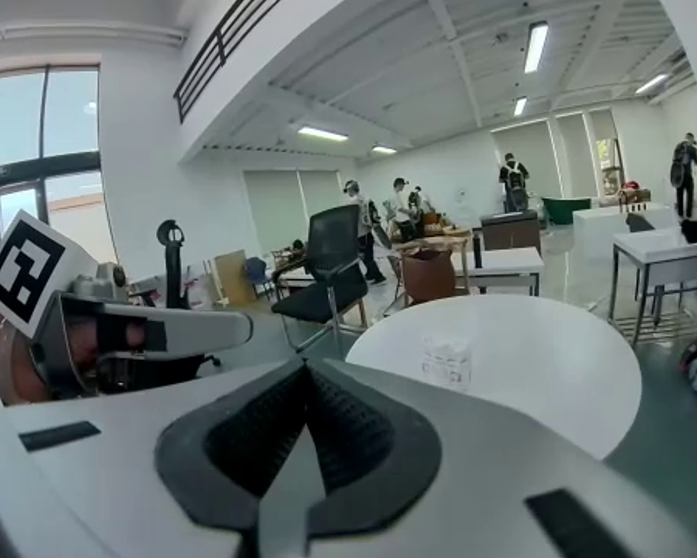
Going straight from the spot at [479, 282] to the container at [446, 360] covers 1.19 m.
The spot at [298, 174] is at a depth of 4.98 m.
From the lens, the container at [446, 360] is about 0.31 m away.
The camera depth at the spot at [110, 151] is 1.99 m.
Looking through the camera, the spot at [230, 295] is about 3.63 m away.
